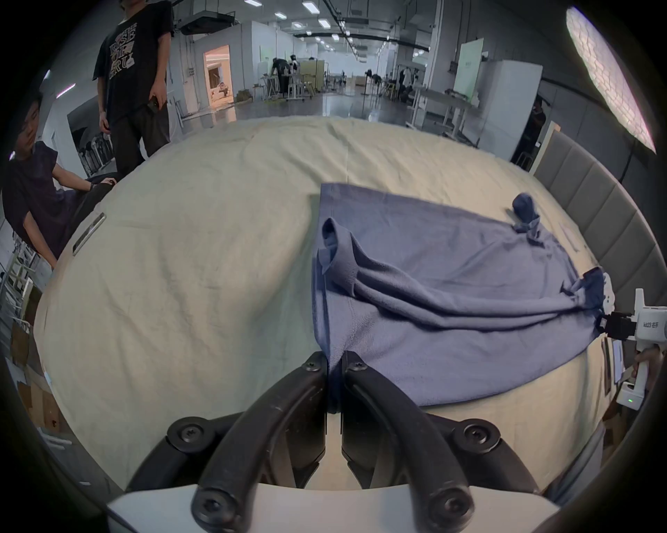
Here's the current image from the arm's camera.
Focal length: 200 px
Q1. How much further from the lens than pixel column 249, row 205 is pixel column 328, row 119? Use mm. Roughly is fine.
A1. I'd say 365 millimeters.

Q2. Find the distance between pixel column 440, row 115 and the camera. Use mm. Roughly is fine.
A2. Its depth is about 3621 millimeters.

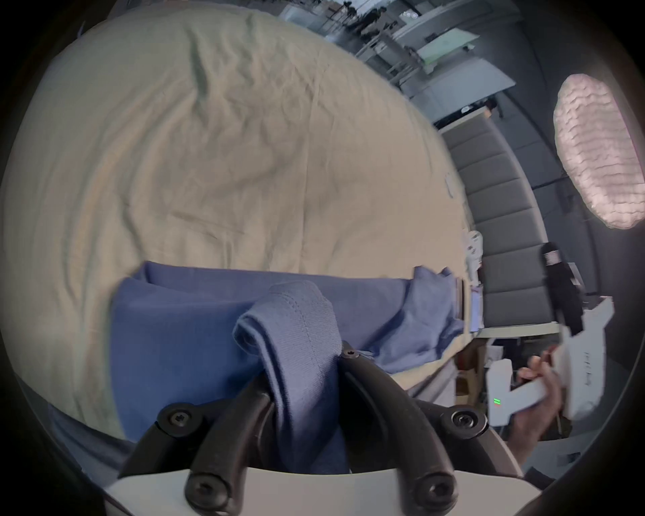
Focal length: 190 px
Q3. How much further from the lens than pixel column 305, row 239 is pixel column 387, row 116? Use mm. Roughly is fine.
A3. I'd say 221 millimeters.

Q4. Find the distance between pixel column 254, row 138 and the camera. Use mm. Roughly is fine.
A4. Its depth is about 176 millimeters.

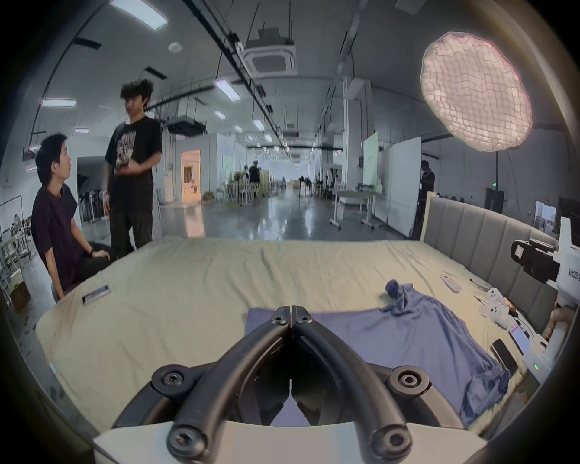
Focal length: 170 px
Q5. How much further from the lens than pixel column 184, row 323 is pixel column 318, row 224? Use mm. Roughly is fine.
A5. I'd say 3069 millimeters.

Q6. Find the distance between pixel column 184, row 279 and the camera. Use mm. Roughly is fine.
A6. Its depth is about 587 millimeters.

